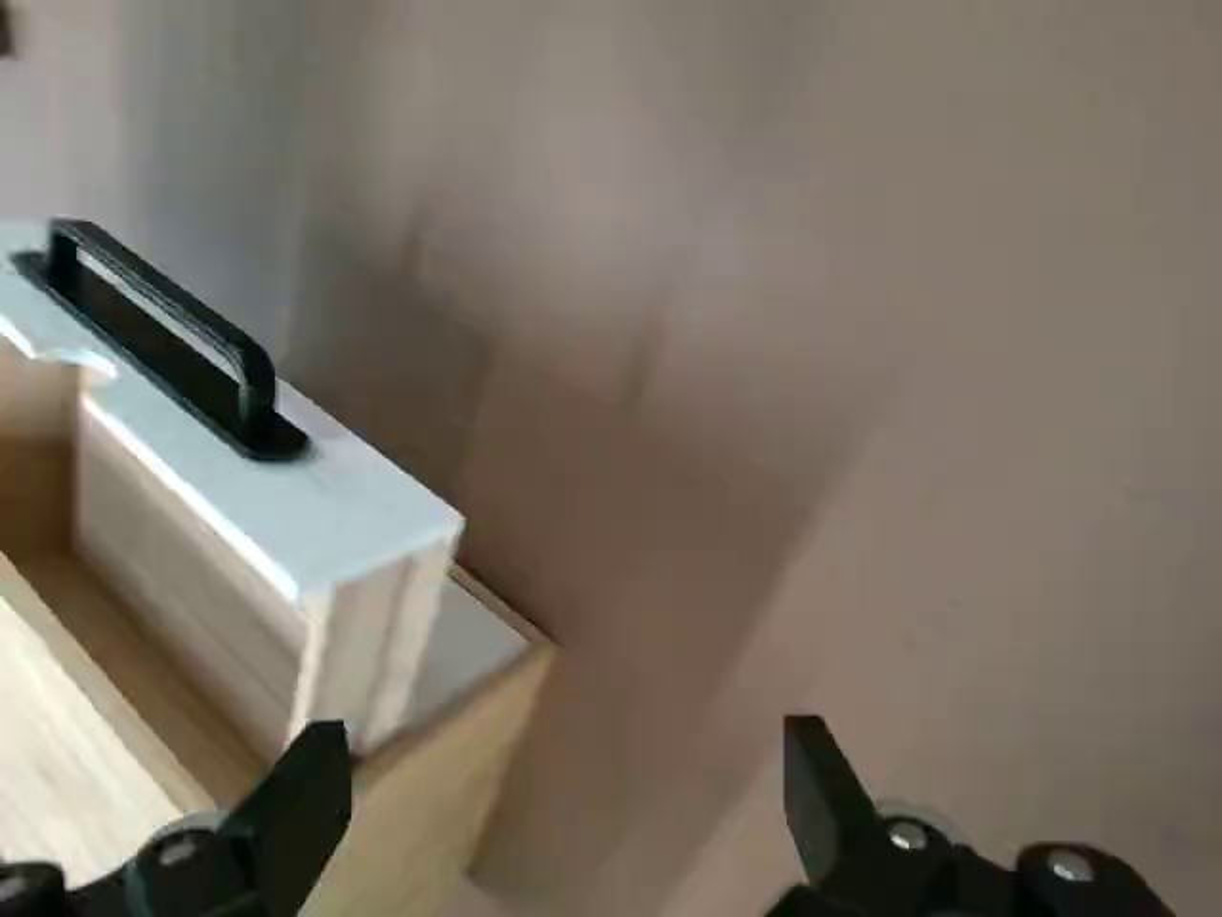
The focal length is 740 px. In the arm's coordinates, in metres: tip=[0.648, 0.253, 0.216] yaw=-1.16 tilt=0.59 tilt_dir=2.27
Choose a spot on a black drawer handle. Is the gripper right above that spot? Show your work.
Black drawer handle: at (165, 358)
Where the gripper would land: (850, 475)
Error right in the picture: about -0.255 m
Error up in the picture: about 0.054 m
Picture right, in the arm's axes = (cos(yaw), sin(yaw)) = (cos(-1.16), sin(-1.16)) = (0.399, -0.917)
Picture up, in the arm's axes = (-sin(yaw), cos(yaw)) = (0.917, 0.399)
Move = error right * picture right + error up * picture up = -0.255 * (0.399, -0.917) + 0.054 * (0.917, 0.399) = (-0.052, 0.255) m
Target = tip + move = (0.648, 0.253) + (-0.052, 0.255) = (0.596, 0.508) m
Length of the move = sqrt((-0.052)^2 + 0.255^2) = 0.260 m
Lined up (within 0.02 m)? 0.260 >= 0.02, so no
